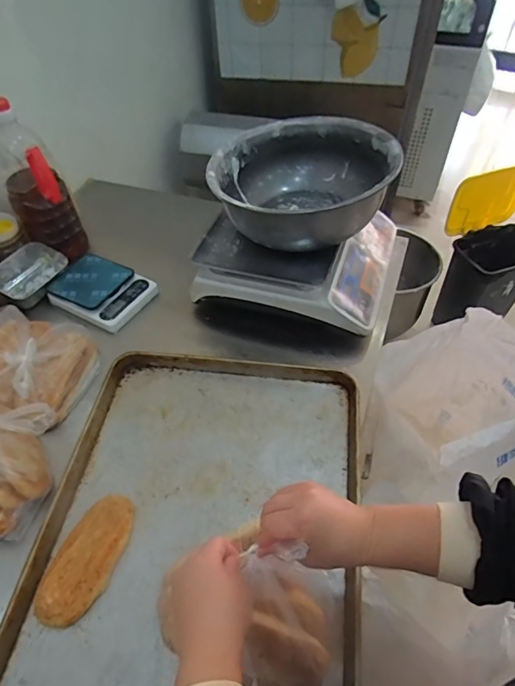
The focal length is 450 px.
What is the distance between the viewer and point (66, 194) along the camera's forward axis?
2.873 feet

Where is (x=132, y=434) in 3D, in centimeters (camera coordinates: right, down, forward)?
(-19.8, 14.5, 70.5)

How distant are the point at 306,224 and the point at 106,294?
15.32 inches

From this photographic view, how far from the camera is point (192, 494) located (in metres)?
0.638

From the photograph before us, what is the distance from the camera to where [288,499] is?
43.0 centimetres

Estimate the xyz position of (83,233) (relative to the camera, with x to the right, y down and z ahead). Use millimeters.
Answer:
(-369, -230, 969)

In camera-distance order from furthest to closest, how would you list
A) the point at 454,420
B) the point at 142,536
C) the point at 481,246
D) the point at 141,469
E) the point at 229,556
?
1. the point at 481,246
2. the point at 454,420
3. the point at 141,469
4. the point at 142,536
5. the point at 229,556

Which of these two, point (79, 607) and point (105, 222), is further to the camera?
point (105, 222)

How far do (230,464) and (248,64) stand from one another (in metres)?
1.339

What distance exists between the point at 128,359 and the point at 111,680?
45.5cm

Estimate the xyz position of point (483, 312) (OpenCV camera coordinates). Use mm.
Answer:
(471, -61, 955)

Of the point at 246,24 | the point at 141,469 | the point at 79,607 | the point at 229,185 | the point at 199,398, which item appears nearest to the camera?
the point at 79,607

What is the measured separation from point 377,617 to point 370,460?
1.320ft

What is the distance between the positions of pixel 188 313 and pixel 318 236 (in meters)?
0.284

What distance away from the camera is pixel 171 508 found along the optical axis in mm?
622

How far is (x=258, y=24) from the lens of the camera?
1.390 meters

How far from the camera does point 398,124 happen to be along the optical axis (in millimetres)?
1702

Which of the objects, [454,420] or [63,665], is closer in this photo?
[63,665]

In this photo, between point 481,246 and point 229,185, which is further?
point 481,246

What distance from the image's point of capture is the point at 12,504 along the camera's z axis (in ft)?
1.934

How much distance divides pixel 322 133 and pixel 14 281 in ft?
2.212

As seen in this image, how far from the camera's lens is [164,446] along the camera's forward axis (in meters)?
0.690

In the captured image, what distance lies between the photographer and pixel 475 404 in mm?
1086
